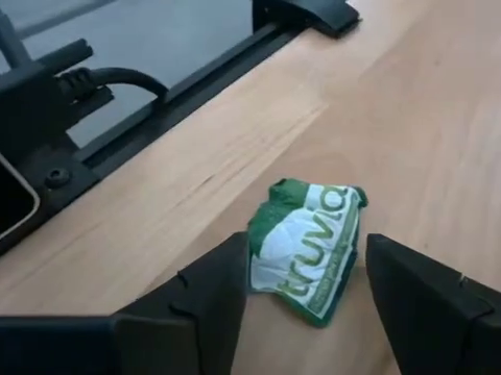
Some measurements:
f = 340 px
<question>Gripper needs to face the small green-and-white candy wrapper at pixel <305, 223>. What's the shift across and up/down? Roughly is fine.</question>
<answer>0 centimetres to the left; 1 centimetre up</answer>
